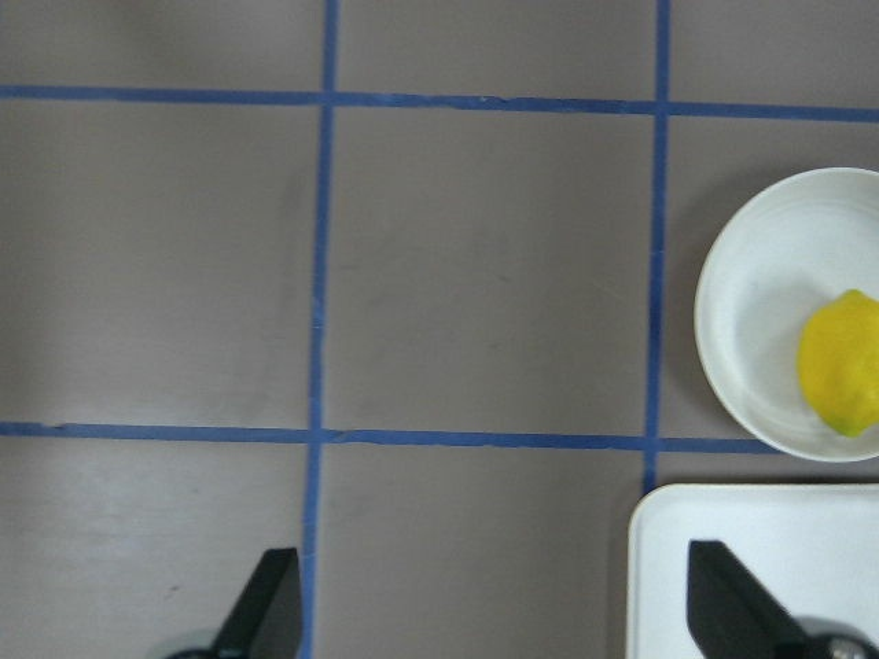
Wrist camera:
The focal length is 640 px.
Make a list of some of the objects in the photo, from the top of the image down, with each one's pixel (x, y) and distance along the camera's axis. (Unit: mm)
white plate: [806, 239], 446 mm
yellow lemon: [838, 352], 402 mm
white tray: [815, 548], 446 mm

